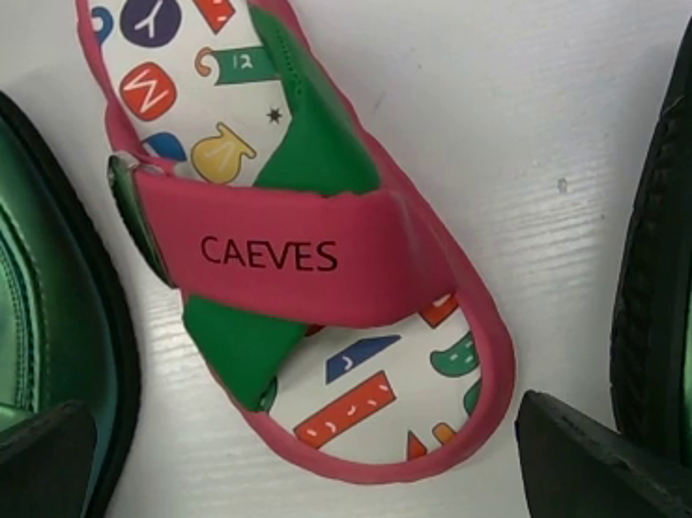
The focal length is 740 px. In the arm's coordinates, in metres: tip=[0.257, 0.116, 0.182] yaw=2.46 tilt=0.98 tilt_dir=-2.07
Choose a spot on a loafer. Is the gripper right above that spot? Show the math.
Loafer: at (2, 322)
Spot straight below the gripper: (402, 397)
Offset right in the picture ≈ -0.155 m
Offset up in the picture ≈ 0.030 m
Picture right, in the arm's axes = (cos(yaw), sin(yaw)) = (cos(2.46), sin(2.46)) = (-0.777, 0.630)
Picture up, in the arm's axes = (-sin(yaw), cos(yaw)) = (-0.630, -0.777)
Move = offset right × picture right + offset up × picture up = -0.155 × (-0.777, 0.630) + 0.030 × (-0.630, -0.777) = (0.102, -0.121) m
New position = tip + move = (0.257, 0.116) + (0.102, -0.121) = (0.359, -0.005) m
Distance to move = √(0.102² + (-0.121)²) = 0.158 m
Lined up (within 0.02 m)? 0.158 ≥ 0.02, so no
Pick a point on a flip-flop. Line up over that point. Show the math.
Flip-flop: at (339, 313)
Spot straight below the gripper: (402, 397)
Offset right in the picture ≈ -0.012 m
Offset up in the picture ≈ 0.028 m
Picture right, in the arm's axes = (cos(yaw), sin(yaw)) = (cos(2.46), sin(2.46)) = (-0.777, 0.630)
Picture up, in the arm's axes = (-sin(yaw), cos(yaw)) = (-0.630, -0.777)
Move = offset right × picture right + offset up × picture up = -0.012 × (-0.777, 0.630) + 0.028 × (-0.630, -0.777) = (-0.008, -0.029) m
New position = tip + move = (0.257, 0.116) + (-0.008, -0.029) = (0.249, 0.087) m
Distance to move = √((-0.008)² + (-0.029)²) = 0.030 m
Already lined up (within 0.02 m)? 0.030 ≥ 0.02, so no
